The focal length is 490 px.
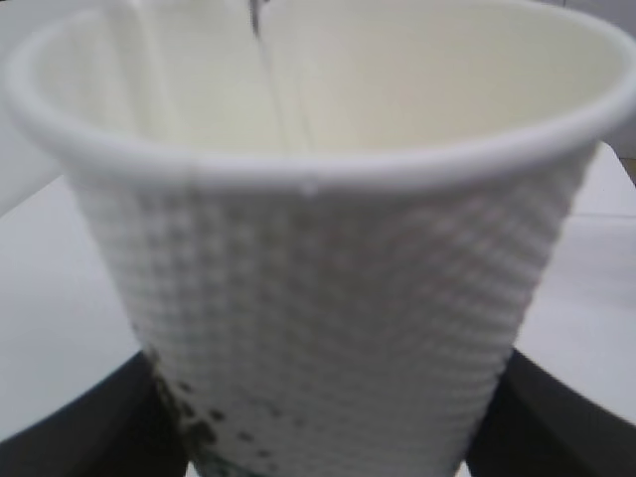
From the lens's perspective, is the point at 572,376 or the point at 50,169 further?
the point at 50,169

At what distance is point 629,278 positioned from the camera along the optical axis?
1.120 ft

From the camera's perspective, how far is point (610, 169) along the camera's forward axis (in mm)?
472

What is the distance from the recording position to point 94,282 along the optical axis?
0.37 metres

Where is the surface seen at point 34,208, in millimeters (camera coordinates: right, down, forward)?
(-274, -14, 476)

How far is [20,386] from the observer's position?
29.5cm

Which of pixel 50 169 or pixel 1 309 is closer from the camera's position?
pixel 1 309

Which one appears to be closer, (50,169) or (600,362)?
(600,362)

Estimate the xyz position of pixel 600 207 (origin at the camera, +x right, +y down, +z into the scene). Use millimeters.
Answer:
(240, -13, 418)

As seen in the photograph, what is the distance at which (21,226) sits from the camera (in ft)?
1.48

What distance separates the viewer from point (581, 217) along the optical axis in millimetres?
407

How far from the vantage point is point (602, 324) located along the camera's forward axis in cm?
30.7

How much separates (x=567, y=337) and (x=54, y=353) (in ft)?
1.05

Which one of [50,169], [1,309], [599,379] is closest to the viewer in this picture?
[599,379]

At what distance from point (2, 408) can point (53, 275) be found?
0.12 metres

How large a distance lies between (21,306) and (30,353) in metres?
0.05

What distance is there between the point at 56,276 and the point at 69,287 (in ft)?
0.07

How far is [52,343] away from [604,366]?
340 millimetres

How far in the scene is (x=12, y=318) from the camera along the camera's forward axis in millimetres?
347

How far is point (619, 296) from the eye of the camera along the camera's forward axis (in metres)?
0.33

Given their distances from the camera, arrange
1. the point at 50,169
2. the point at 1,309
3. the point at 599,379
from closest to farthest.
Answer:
the point at 599,379
the point at 1,309
the point at 50,169

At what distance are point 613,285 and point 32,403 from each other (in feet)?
1.23

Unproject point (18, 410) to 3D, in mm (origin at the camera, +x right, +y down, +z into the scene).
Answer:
(-171, 107, 281)
